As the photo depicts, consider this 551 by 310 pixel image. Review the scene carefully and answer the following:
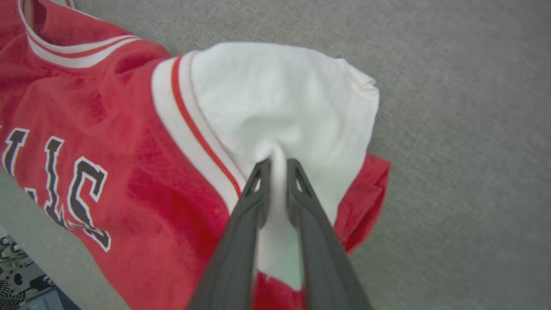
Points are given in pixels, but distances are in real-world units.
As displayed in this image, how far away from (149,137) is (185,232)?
52mm

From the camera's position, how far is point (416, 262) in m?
0.123

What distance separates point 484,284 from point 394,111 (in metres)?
0.120

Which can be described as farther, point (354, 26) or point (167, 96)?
point (354, 26)

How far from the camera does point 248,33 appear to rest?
0.140m

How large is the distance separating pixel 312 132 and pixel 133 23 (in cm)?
15.2

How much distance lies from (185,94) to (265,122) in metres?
0.040

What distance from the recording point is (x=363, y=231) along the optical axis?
0.395ft

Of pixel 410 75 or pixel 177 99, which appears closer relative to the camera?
pixel 177 99

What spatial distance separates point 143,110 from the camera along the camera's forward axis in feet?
0.335

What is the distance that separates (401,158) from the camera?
126mm

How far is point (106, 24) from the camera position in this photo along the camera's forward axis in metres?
0.136

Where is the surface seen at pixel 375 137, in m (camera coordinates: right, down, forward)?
(0.061, -0.009, 0.128)

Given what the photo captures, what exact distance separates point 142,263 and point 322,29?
180 millimetres

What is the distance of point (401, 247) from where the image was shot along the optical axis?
4.87 inches

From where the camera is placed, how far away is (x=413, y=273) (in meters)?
0.123

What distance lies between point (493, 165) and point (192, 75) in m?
0.180

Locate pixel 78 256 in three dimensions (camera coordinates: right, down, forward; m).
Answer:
(-0.152, 0.081, 0.154)

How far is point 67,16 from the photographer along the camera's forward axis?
134mm

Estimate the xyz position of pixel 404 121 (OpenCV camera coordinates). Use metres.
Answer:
(0.080, -0.019, 0.128)
